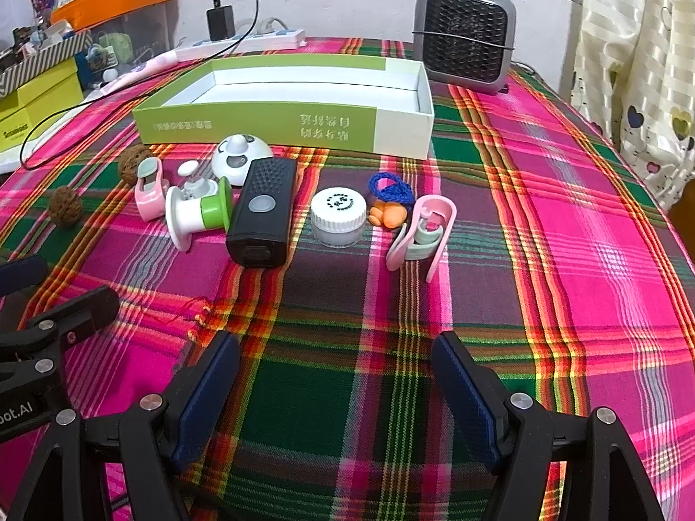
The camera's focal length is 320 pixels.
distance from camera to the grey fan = 274 millimeters
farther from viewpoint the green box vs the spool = the green box
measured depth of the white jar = 146 millimeters
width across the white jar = 26 millimeters
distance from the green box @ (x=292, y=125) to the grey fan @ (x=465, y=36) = 240 millimeters
